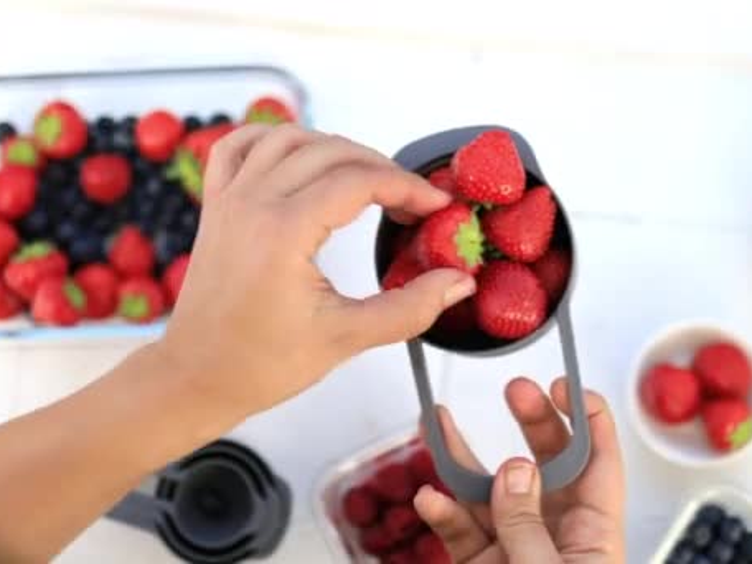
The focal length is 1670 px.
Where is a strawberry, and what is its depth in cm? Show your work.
Location: (523, 226)
Opposite edges: (495, 246), (553, 200)
Size in pixels = √((553 − 495)² + (246 − 200)²) = 74 px
Physical size ≈ 3.4 cm
Depth = focal length × physical size ÷ size in pixels = 1670 × 3.4 ÷ 74 = 76.7 cm
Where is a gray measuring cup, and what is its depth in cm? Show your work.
Location: (480, 343)
Opposite edges: (454, 129), (546, 488)
Size in pixels = √((546 − 454)² + (488 − 129)²) = 371 px
Physical size ≈ 17.6 cm
Depth = focal length × physical size ÷ size in pixels = 1670 × 17.6 ÷ 371 = 79.2 cm
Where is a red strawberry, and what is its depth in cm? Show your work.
Location: (510, 300)
Opposite edges: (497, 261), (520, 337)
Size in pixels = √((520 − 497)² + (337 − 261)²) = 79 px
Physical size ≈ 3.6 cm
Depth = focal length × physical size ÷ size in pixels = 1670 × 3.6 ÷ 79 = 76.1 cm
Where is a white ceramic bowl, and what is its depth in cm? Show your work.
Location: (693, 431)
Opposite edges: (690, 467), (691, 322)
Size in pixels = √((691 − 690)² + (467 − 322)²) = 145 px
Physical size ≈ 8.1 cm
Depth = focal length × physical size ÷ size in pixels = 1670 × 8.1 ÷ 145 = 93.3 cm
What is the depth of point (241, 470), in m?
0.912
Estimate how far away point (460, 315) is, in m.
0.781
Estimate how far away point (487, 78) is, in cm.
98.3
